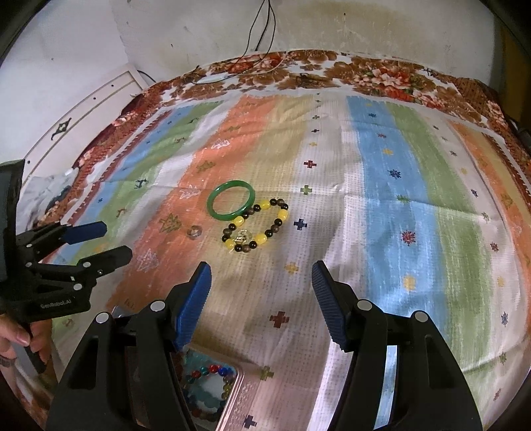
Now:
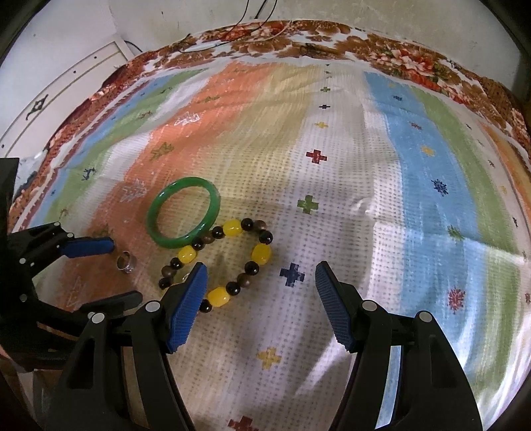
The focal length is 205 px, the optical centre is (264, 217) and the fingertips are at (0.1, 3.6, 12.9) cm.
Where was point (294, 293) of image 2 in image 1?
[302, 233]
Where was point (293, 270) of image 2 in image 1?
[300, 222]
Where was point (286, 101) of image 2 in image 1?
[289, 128]
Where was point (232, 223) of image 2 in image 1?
[264, 202]
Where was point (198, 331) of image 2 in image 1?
[249, 260]
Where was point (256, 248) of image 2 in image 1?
[279, 212]
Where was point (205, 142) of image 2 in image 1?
[238, 160]
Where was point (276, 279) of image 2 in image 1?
[292, 227]
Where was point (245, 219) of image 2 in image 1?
[272, 199]
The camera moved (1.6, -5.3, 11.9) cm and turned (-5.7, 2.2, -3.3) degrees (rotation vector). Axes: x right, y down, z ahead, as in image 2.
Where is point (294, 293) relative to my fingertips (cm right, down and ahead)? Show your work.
Match in image 1: (302, 233)
Lens distortion: small
Corrected for the turn = (302, 233) rotated by (5.7, -2.2, 3.3) degrees = (293, 214)
Disparity in y = 214 - 293 = -79 px
Pixels from centre = 214 - 217 = -3 px
Depth = (focal length * move down - pixels from centre * move ahead) / disparity = (205 * (-5.3) - (-3) * 11.9) / (-79) = (-1086.5 - (-35.7)) / (-79) = -1050.8 / (-79) = 13.3 cm
Right of the camera ~ 2.1 cm
Down from the camera ~ 5.3 cm
From the fingertips = (right, down, depth) - fingertips = (2.1, 5.3, 13.3) - (0.1, 3.6, 12.9) = (2.0, 1.7, 0.4) cm
Between the fingers? maybe
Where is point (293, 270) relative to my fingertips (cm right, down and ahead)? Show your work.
Match in image 1: (300, 222)
Lens distortion: small
Corrected for the turn = (300, 222) rotated by (5.7, -2.2, 3.3) degrees = (292, 203)
Disparity in y = 203 - 270 = -67 px
Pixels from centre = 203 - 217 = -14 px
Depth = (focal length * move down - pixels from centre * move ahead) / disparity = (205 * (-5.3) - (-14) * 11.9) / (-67) = (-1086.5 - (-166.6)) / (-67) = -919.9 / (-67) = 13.7 cm
Right of the camera = (x - centre x) * depth / focal length = (293 - 264) * 13.7 / 205 = 1.9 cm
Down from the camera = (y - centre y) * depth / focal length = (270 - 217) * 13.7 / 205 = 3.5 cm
From the fingertips = (right, down, depth) - fingertips = (1.9, 3.5, 13.7) - (0.1, 3.6, 12.9) = (1.8, -0.1, 0.8) cm
Between the fingers? maybe
